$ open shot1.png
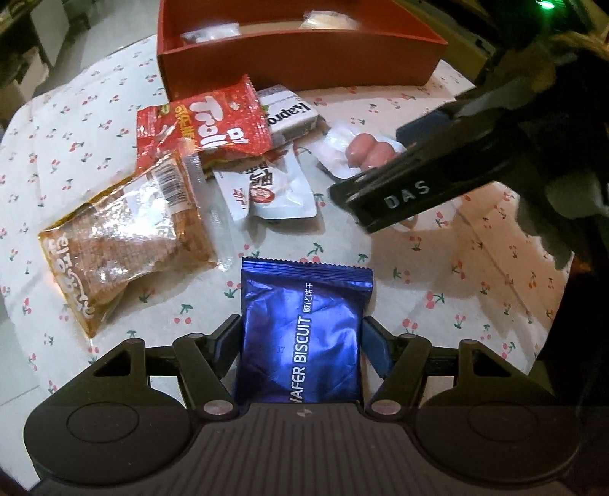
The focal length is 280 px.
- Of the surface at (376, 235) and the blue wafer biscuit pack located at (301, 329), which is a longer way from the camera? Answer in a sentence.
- The surface at (376, 235) is the farther one.
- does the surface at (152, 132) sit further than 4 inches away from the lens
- yes
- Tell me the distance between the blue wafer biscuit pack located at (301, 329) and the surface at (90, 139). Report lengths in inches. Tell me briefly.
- Around 10.0 inches, point to point.
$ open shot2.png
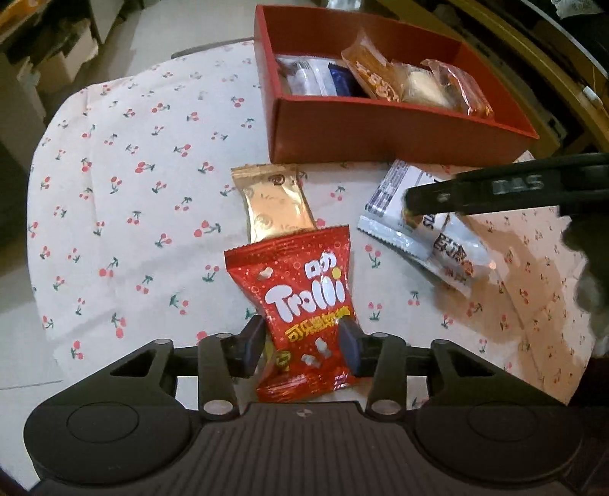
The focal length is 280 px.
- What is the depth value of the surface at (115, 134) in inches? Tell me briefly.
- 8.1 inches.
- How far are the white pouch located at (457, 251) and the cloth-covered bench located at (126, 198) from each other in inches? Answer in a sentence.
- I'd say 10.2 inches.
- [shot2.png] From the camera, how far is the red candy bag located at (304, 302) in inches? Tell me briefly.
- Around 6.0 inches.
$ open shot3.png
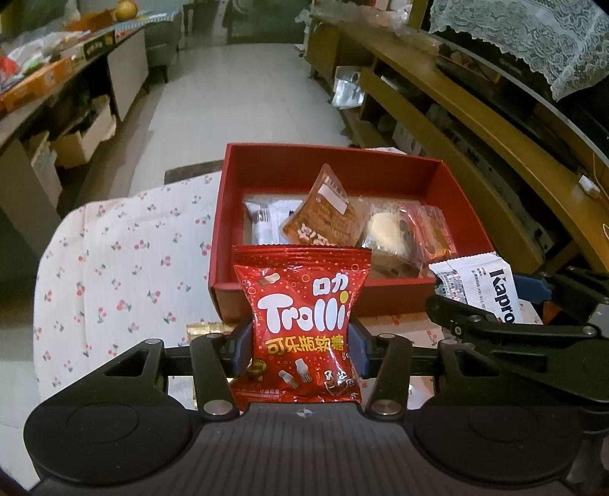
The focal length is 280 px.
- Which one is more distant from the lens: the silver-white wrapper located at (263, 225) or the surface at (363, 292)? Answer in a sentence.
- My answer is the silver-white wrapper located at (263, 225).
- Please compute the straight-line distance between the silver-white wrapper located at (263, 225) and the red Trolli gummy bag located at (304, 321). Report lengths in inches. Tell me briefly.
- 6.5 inches or so.
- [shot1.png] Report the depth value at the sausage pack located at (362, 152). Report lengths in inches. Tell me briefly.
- Estimated at 7.9 inches.
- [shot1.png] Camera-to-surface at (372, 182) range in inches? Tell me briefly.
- About 5.0 inches.
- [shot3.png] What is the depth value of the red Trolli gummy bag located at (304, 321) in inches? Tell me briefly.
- Roughly 5.6 inches.
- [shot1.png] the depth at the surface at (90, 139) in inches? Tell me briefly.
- Around 7.7 inches.
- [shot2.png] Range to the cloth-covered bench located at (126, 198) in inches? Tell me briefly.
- Approximately 7.4 inches.
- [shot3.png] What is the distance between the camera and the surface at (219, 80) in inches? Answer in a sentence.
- The surface at (219, 80) sits about 50.3 inches away.
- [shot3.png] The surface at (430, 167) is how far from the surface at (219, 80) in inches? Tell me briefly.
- Approximately 54.5 inches.
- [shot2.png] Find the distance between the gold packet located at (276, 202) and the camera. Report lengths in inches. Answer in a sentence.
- The depth is 7.7 inches.
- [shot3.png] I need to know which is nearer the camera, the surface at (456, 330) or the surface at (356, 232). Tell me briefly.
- The surface at (456, 330), it seems.
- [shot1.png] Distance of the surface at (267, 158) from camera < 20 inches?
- yes
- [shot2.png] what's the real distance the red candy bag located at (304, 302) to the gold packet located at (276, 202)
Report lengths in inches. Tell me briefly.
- Around 3.1 inches.
